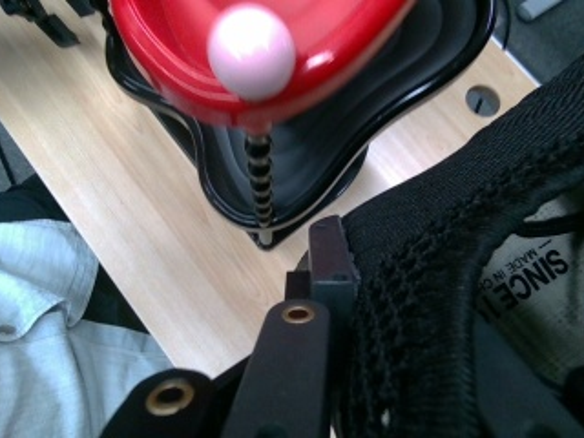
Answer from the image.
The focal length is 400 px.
**What's the camera-distance offset of the pale shirt sleeve at pixel (11, 302) beyond pixel (466, 345)? Report lengths in centimeters. Return JSON.**
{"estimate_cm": 37.8}

**What's the camera-distance offset of pixel (245, 227) beyond pixel (177, 68)? Report lengths in centimeters. Return JSON.**
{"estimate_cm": 20.7}

**What's the camera-distance offset of pixel (391, 152) beyond pixel (208, 104)? Report lengths in centimeters. Return JSON.**
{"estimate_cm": 33.7}

**What's the camera-distance offset of pixel (460, 141) beyond pixel (134, 81)? Report lengths in centimeters. Return JSON.**
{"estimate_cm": 11.2}

